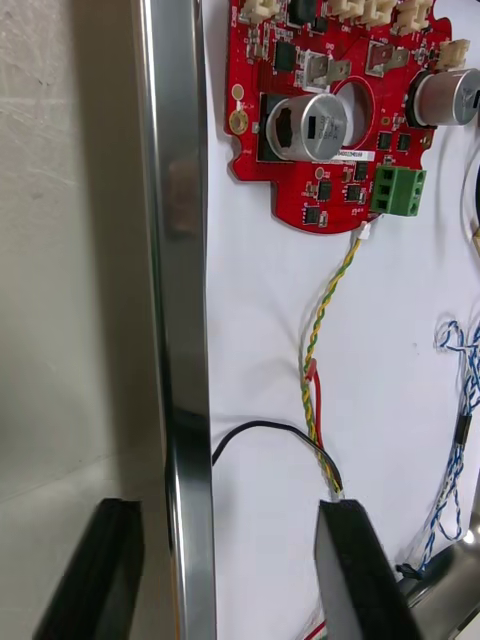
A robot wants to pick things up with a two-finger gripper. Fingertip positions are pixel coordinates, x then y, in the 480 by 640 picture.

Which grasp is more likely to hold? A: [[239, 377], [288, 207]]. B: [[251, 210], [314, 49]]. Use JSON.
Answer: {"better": "B", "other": "misses"}

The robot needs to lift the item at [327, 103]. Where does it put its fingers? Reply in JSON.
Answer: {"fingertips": [[274, 55], [312, 205]]}

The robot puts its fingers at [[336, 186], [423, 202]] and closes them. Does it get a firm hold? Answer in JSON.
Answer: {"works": true}

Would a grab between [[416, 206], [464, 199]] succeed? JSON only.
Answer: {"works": false, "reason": "misses"}

